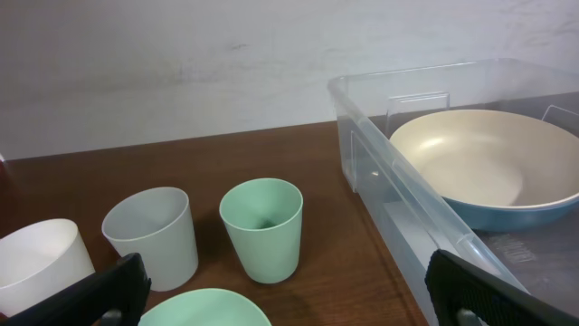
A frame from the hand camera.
* **the mint-green cup @ (262, 204) lateral offset (cm; use signs: + is right):** -3.0
* **sideways move to the white cup @ (147, 225) (cm; count right as positive):** -15.2
